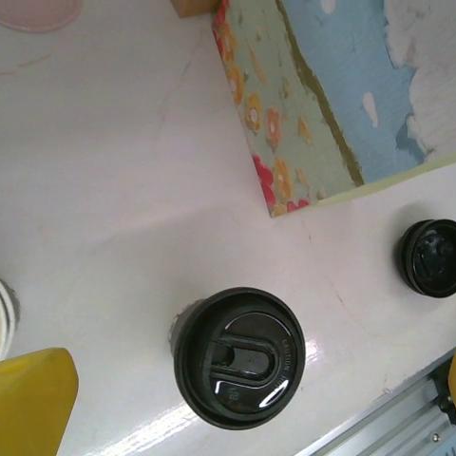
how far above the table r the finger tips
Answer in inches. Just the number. 10.0
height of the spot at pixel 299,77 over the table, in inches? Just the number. 4.7
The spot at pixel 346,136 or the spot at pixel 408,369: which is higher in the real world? spot at pixel 346,136
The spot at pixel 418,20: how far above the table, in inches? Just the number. 8.8
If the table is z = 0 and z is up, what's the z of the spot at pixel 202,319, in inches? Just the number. 4.5
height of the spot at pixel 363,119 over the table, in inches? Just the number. 6.5
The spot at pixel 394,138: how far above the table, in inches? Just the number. 7.1
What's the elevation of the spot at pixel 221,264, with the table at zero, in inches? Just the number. 0.0
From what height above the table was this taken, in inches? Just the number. 13.6
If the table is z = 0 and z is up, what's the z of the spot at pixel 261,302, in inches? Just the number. 4.6
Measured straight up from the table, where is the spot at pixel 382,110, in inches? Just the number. 7.1
